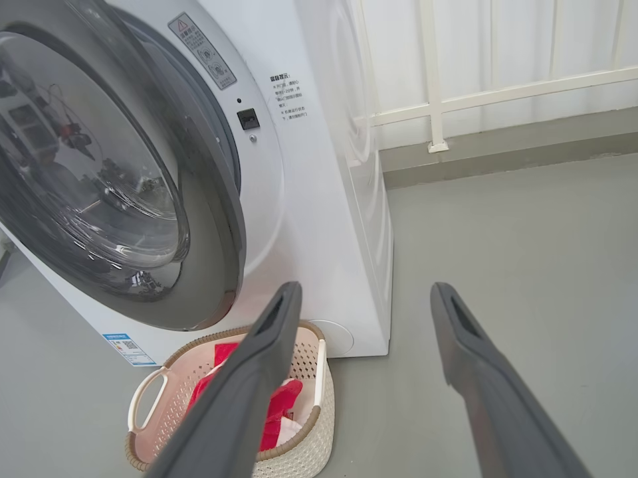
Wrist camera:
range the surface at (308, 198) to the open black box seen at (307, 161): Open black box not found.
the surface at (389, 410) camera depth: 520 mm.
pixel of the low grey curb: (561, 142)
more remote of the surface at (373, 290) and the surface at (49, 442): The surface at (49, 442).
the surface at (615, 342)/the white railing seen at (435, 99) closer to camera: The surface at (615, 342).
